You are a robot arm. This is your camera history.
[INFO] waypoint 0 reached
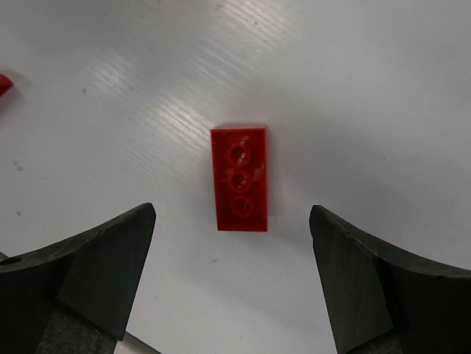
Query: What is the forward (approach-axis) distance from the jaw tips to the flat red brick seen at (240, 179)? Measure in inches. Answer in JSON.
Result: {"result_in": 1.1}
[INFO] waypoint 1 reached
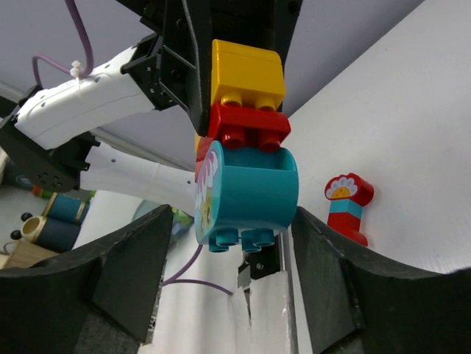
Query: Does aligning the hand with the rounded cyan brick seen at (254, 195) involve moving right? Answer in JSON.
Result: {"result": true}
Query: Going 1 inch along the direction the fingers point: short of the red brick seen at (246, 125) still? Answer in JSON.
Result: {"result": false}
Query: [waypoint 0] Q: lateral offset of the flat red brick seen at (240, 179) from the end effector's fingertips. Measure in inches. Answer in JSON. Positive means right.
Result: {"right_in": 0.2}
